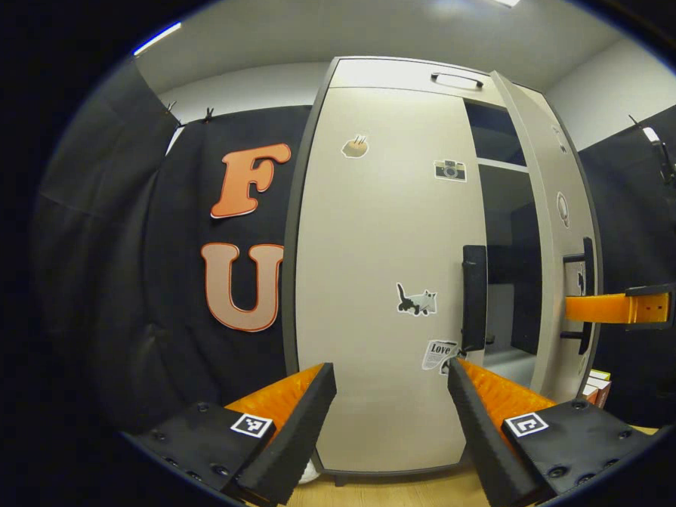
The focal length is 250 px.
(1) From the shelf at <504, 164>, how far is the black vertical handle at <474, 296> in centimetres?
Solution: 29.6
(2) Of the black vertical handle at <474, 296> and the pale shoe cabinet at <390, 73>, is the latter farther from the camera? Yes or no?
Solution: yes
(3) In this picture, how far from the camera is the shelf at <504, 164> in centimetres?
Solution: 33.1
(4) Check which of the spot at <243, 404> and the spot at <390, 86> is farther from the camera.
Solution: spot at <390, 86>
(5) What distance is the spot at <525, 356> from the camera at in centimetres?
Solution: 43.5
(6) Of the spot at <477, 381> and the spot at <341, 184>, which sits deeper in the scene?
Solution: spot at <341, 184>
